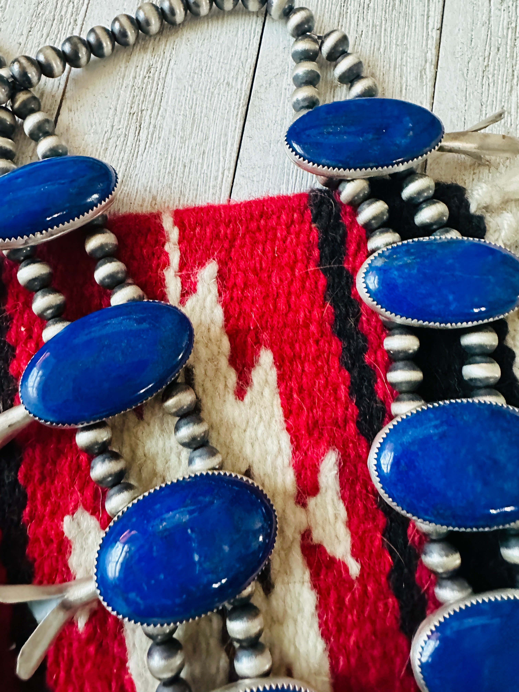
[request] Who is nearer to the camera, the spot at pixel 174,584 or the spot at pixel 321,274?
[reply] spot at pixel 174,584
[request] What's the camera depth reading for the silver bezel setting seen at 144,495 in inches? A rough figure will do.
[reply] 7
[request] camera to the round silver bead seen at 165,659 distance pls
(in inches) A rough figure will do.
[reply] 7
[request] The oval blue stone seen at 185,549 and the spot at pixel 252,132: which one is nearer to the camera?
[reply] oval blue stone seen at 185,549
